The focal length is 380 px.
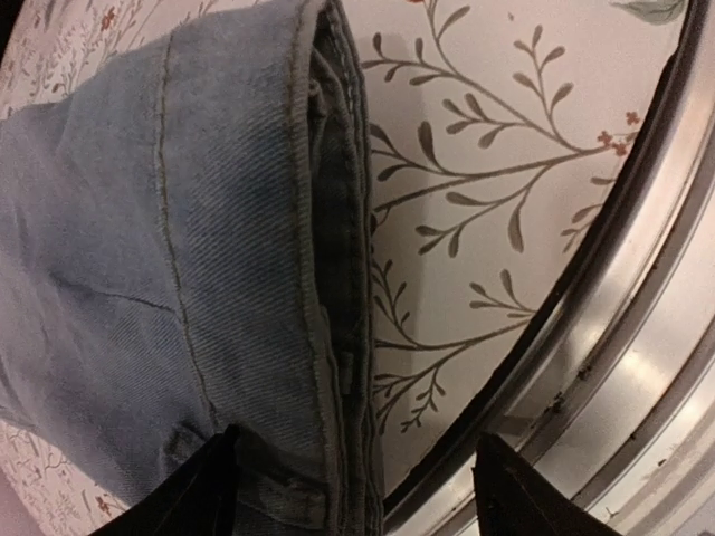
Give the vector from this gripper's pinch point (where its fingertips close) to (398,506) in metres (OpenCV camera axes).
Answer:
(0.015, 0.034, 0.022)

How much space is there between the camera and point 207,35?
0.254ft

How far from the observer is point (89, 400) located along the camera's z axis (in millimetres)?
144

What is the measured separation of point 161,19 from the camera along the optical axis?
0.436ft

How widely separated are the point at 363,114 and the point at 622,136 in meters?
0.07

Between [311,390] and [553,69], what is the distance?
104 mm

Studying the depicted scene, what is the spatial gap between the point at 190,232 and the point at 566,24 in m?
0.12

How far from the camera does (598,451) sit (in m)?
0.09

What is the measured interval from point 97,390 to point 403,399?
0.446ft

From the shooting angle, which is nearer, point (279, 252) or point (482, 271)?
point (279, 252)

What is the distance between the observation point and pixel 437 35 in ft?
0.31

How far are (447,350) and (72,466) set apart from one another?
0.31 metres

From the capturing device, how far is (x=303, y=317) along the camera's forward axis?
0.08 metres

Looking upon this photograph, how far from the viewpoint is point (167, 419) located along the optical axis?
0.12 metres

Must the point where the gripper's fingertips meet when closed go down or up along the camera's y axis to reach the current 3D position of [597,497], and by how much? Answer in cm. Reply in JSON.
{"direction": "down", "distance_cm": 2.4}

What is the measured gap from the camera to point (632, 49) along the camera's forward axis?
0.08 meters

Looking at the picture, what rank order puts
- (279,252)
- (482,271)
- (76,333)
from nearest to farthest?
(279,252), (482,271), (76,333)

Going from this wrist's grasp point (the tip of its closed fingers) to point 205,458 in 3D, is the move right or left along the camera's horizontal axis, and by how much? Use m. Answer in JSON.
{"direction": "left", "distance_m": 0.035}

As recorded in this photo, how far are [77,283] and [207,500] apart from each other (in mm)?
114

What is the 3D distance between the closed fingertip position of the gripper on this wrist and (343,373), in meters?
0.02

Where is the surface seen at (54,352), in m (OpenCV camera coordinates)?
(-0.161, 0.048, 0.157)

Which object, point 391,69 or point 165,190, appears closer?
point 165,190

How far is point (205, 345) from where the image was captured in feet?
0.28

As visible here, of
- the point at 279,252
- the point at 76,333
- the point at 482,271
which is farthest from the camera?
the point at 76,333

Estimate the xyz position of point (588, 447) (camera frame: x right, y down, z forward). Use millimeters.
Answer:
(71, 56, 91)

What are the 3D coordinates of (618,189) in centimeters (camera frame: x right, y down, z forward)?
(7.0, -2.0, 8.3)
